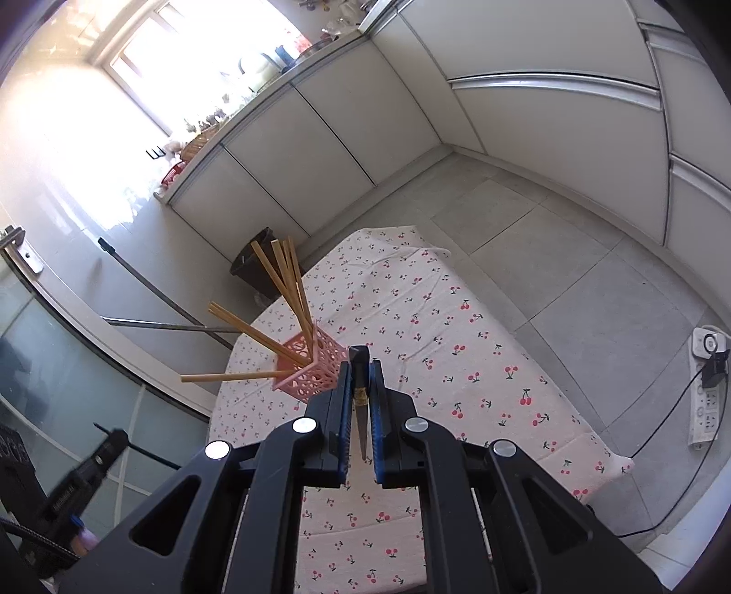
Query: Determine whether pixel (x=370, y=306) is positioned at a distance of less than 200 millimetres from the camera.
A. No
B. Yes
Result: A
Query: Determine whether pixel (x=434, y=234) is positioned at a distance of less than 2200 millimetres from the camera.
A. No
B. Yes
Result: B
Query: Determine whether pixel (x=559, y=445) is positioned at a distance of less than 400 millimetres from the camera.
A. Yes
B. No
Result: A
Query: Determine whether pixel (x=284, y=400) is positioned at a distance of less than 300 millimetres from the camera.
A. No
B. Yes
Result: A
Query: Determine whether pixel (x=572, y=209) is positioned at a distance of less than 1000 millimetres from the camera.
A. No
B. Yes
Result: B
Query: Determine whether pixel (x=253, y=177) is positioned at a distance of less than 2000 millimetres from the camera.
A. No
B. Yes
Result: B
